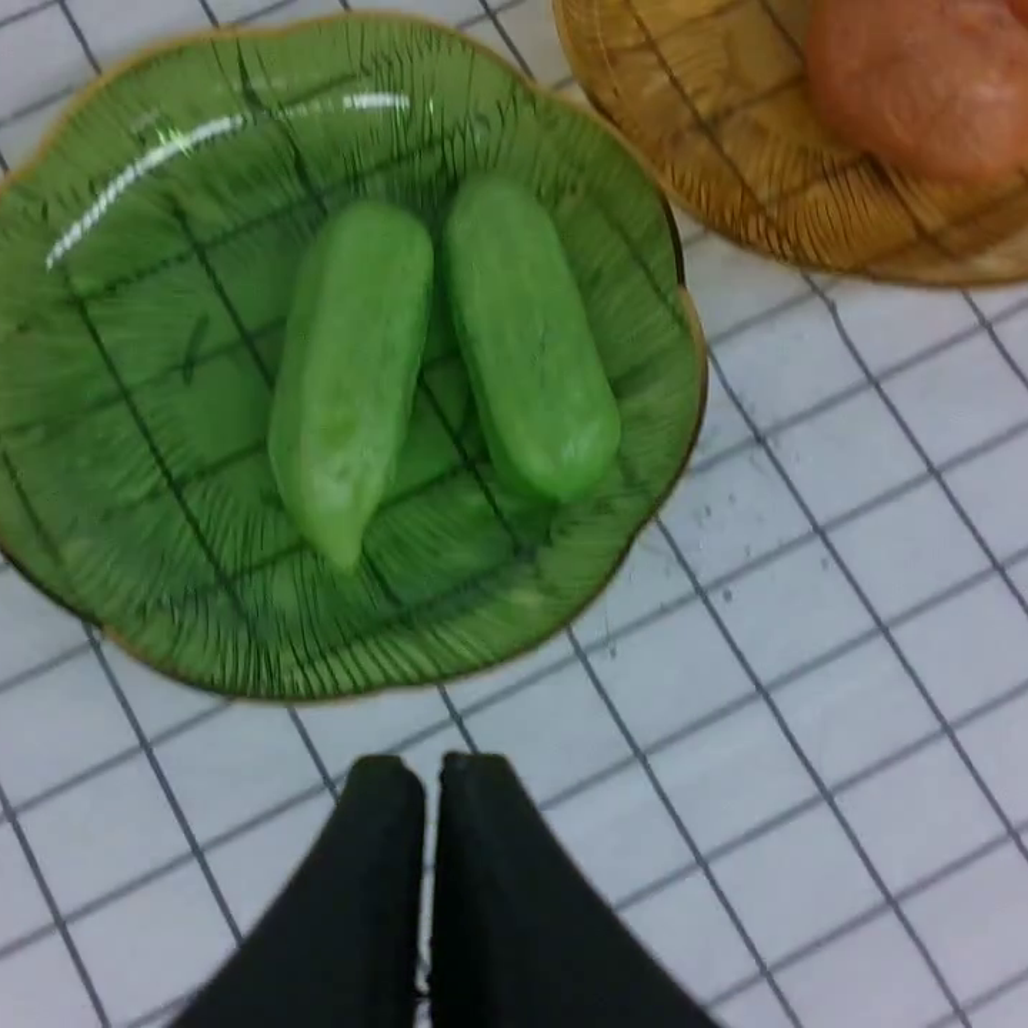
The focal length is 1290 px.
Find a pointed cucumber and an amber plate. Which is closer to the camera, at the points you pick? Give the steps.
Pointed cucumber: pixel (360, 309), depth ≈ 41.8 cm
Amber plate: pixel (683, 62), depth ≈ 49.8 cm
Comparison: 41.8 < 49.8
Closer: pointed cucumber
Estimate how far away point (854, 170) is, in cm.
49.0
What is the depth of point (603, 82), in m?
0.470
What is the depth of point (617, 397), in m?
0.444
